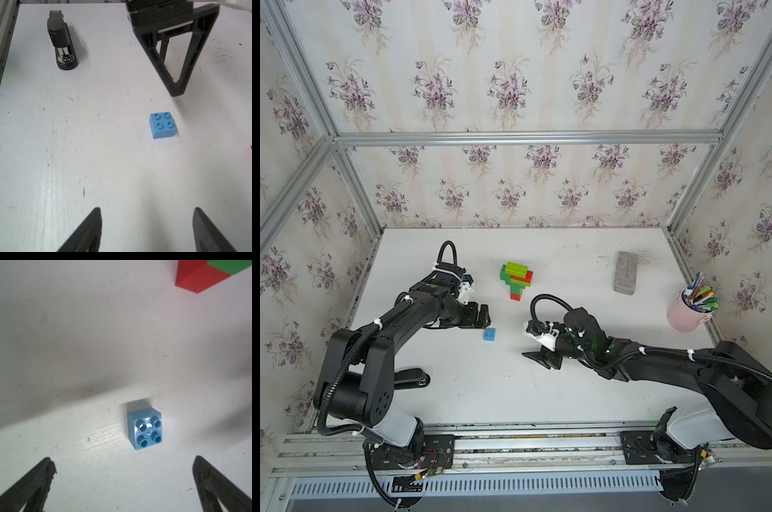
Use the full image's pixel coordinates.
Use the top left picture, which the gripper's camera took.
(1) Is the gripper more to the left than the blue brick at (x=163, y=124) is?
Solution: Yes
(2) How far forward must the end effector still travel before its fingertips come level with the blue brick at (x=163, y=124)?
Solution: Roughly 13.9 cm ahead of the tips.
